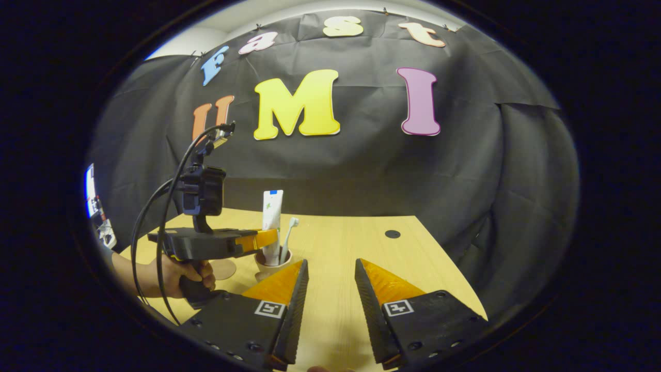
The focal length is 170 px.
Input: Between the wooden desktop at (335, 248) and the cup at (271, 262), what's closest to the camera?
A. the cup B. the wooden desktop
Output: A.
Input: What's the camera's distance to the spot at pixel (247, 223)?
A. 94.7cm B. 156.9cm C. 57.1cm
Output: C.
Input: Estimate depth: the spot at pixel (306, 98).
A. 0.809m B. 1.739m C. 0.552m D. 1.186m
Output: C.
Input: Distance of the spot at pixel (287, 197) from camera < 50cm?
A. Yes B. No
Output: B.
